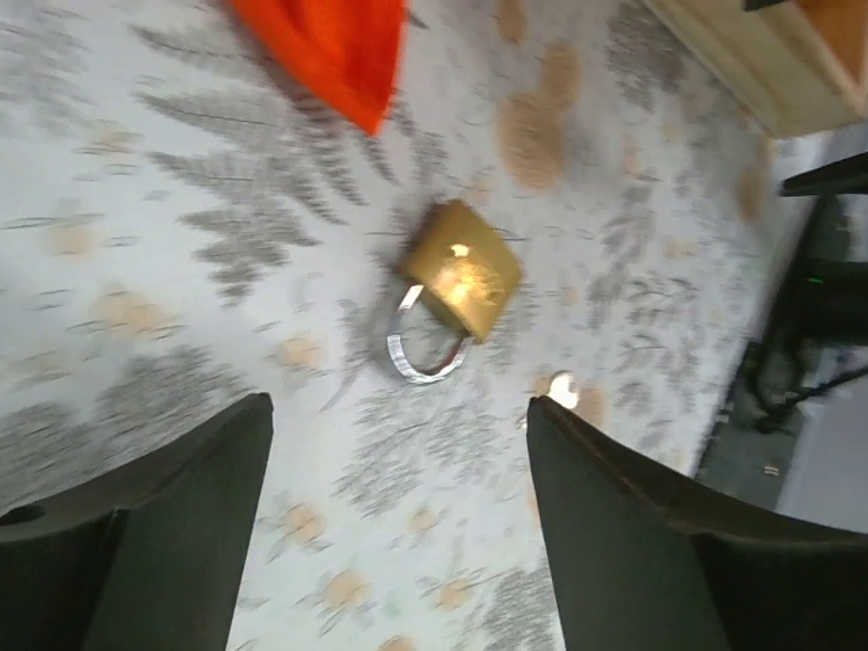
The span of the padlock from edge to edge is 4.6cm.
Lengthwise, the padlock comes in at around 7.0cm.
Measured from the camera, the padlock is 23.2cm away.
